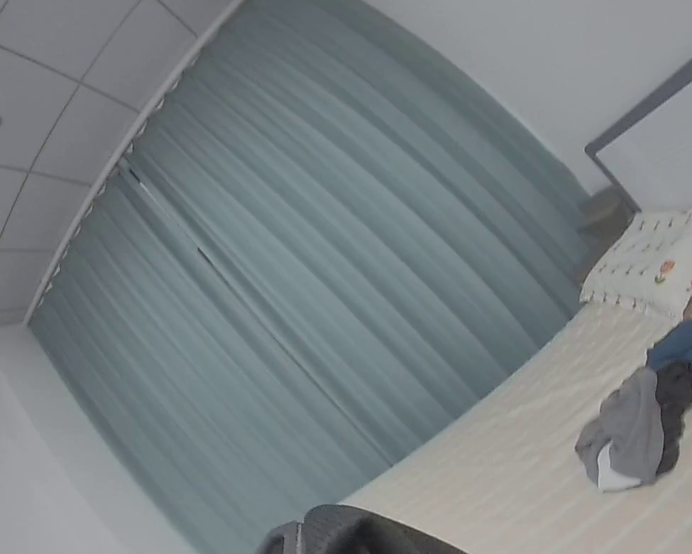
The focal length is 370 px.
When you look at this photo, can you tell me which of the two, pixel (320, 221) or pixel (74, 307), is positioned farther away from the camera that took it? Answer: Pixel (74, 307).
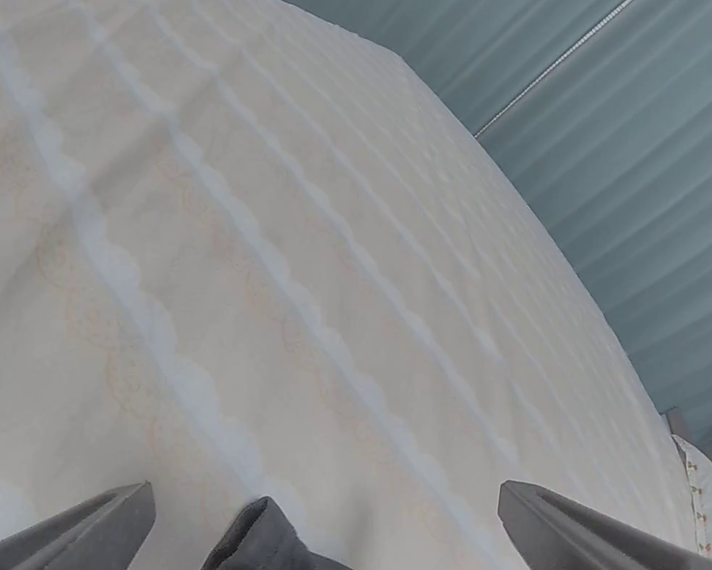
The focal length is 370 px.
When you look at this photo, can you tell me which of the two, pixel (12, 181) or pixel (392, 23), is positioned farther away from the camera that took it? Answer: Pixel (392, 23).
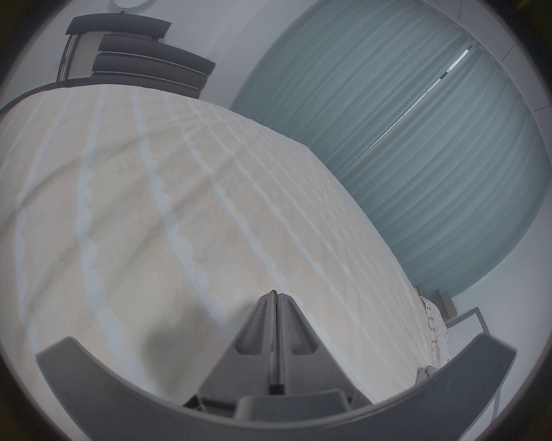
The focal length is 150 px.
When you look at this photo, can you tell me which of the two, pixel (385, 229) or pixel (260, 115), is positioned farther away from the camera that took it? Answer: Pixel (260, 115).
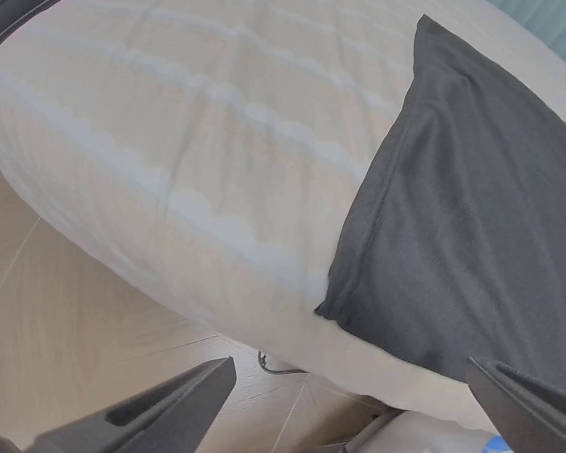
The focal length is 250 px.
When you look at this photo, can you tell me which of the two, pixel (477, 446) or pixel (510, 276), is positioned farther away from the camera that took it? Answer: Pixel (477, 446).
